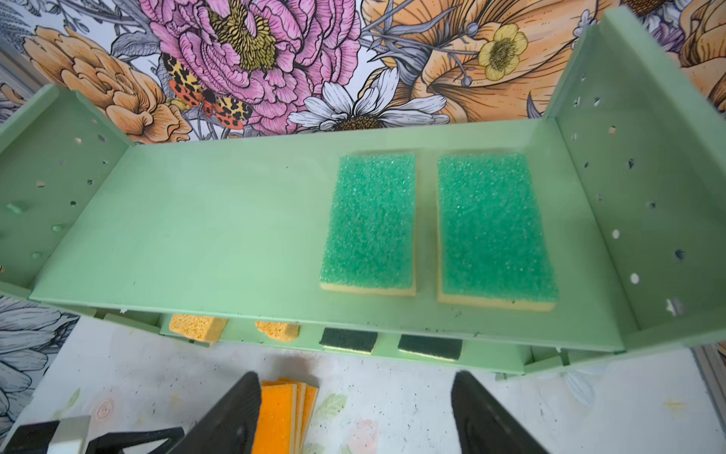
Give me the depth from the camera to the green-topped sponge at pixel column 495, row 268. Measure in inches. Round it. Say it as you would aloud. six inches
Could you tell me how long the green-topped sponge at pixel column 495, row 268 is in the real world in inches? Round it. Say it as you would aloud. four inches
